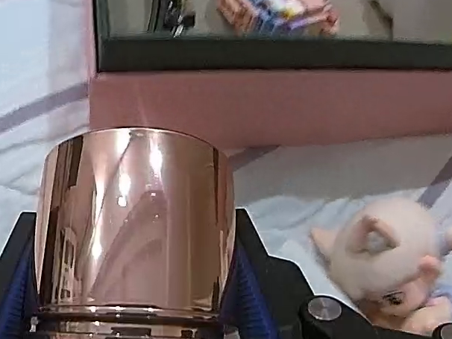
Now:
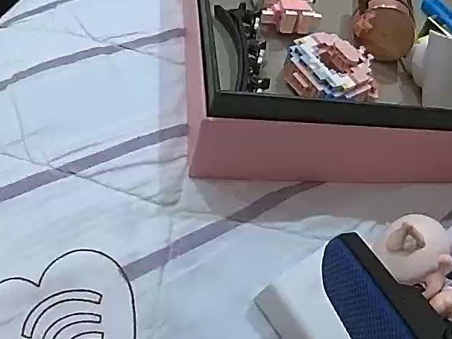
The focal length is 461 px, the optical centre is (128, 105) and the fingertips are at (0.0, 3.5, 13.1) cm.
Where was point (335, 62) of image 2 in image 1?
out of view
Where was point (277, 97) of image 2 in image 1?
[190, 40]
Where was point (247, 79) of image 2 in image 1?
[164, 15]
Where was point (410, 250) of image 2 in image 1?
[376, 252]
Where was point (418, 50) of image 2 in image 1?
out of view
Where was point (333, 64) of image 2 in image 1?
out of view
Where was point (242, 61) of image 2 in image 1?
out of view
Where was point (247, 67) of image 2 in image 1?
[164, 0]
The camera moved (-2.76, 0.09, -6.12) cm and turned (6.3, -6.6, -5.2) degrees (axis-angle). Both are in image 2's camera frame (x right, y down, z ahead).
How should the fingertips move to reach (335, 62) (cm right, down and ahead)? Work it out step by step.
Same point in image 1: out of view, so can't triangulate
Depth by eye ≈ 25.6 cm
Right of the camera ≈ 12.4 cm
Down from the camera ≈ -2.5 cm
Offset = (right, down, depth) - fingertips = (12.4, -2.5, 25.6) - (0.0, 3.5, 13.1) = (12.4, -6.0, 12.5) cm
Would closing now pinch that exact spot? no
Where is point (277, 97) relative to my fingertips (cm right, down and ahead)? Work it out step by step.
Same point in image 1: (190, 40)
Lens distortion: too large to triangulate
Depth by eye ≈ 18.8 cm
Right of the camera ≈ 6.3 cm
Down from the camera ≈ -0.3 cm
Offset = (right, down, depth) - fingertips = (6.3, -0.3, 18.8) - (0.0, 3.5, 13.1) = (6.3, -3.8, 5.7) cm
Would closing now pinch that exact spot? no
